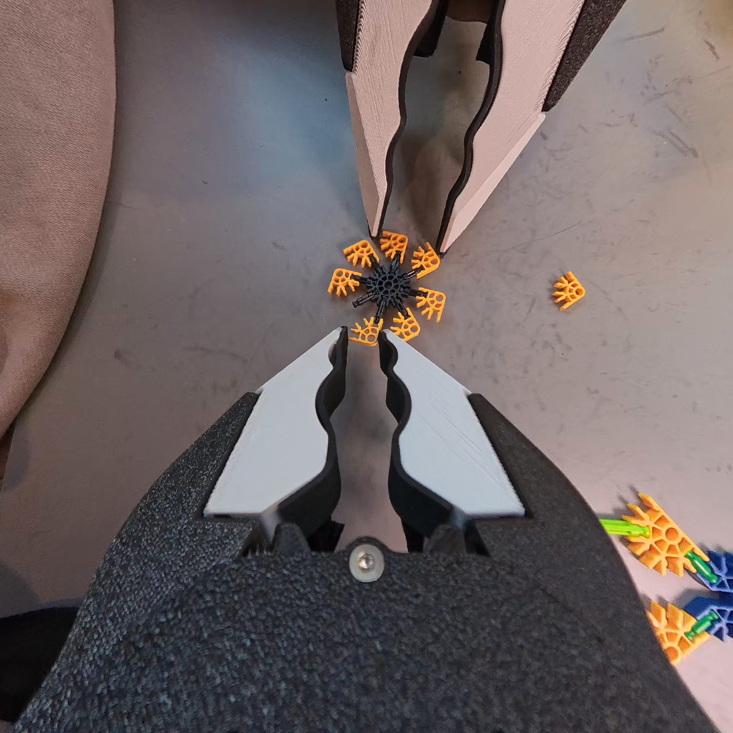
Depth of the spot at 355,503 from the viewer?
15.7 centimetres
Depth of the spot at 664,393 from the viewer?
15.6 centimetres
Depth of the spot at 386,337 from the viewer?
12.8 centimetres
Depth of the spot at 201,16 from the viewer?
18.1 centimetres
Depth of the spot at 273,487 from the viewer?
6.8 centimetres
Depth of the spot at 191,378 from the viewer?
16.5 centimetres
